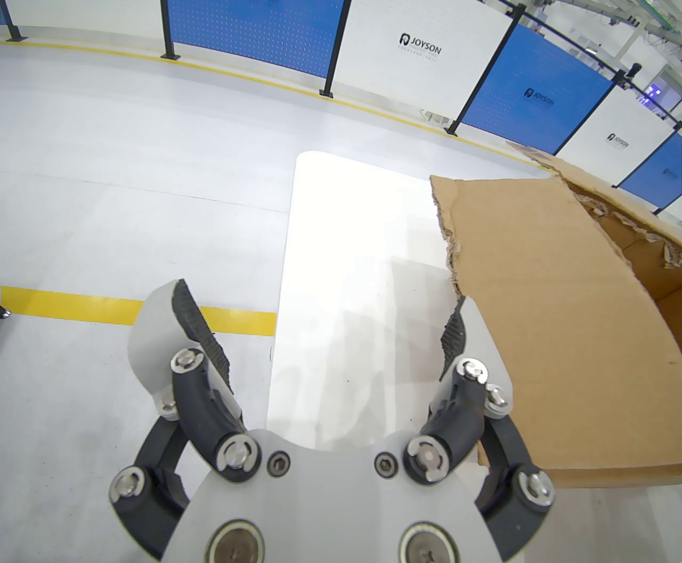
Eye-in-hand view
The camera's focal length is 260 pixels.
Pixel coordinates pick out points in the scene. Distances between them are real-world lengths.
Pixel (139, 106) lies at a distance from pixel (201, 12) of about 114 centimeters.
In the real scene, pixel (230, 207) and pixel (114, 74) are separated by 159 centimeters, point to point.
Between pixel (139, 106) and pixel (230, 207), the more distant from the lens is pixel (139, 106).
Along the camera's viewing axis, pixel (327, 105) is 224 centimeters out.
The distance between the lens and pixel (388, 95) is 246 centimeters.
